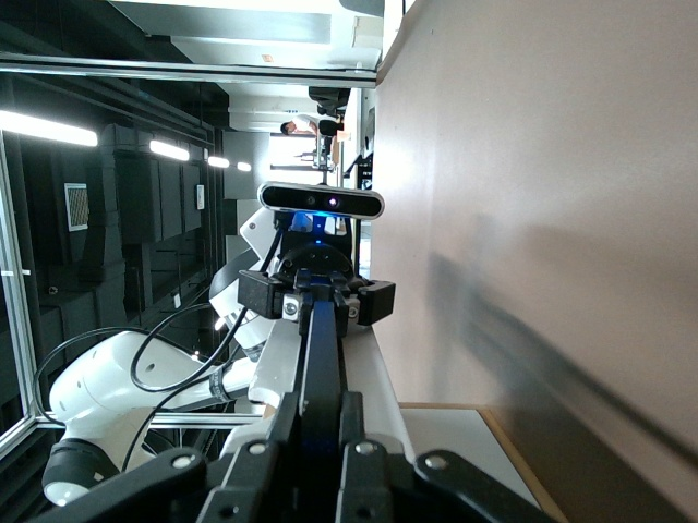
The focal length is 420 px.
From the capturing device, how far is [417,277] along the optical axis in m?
0.730

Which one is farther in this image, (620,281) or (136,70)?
(136,70)

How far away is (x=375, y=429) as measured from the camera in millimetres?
175

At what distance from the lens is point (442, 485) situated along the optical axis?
4.01 inches

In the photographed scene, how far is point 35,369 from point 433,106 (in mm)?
1545

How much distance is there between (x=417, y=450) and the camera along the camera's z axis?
1.116ft

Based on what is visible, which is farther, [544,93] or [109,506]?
[544,93]

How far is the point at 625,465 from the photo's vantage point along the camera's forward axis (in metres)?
0.223

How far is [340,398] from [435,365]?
1.571 feet

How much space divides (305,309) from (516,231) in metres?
0.203

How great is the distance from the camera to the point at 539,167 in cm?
32.1

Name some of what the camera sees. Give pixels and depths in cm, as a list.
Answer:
- handle [321,349]: 18.2 cm

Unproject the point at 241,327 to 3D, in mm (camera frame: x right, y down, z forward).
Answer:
(-137, 80, 524)

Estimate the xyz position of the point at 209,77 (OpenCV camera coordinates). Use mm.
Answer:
(-418, -548, 1236)

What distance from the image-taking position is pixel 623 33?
0.230m

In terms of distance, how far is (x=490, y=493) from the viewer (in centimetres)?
9.8

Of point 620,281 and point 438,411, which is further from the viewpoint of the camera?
point 438,411

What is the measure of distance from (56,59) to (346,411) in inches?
59.36
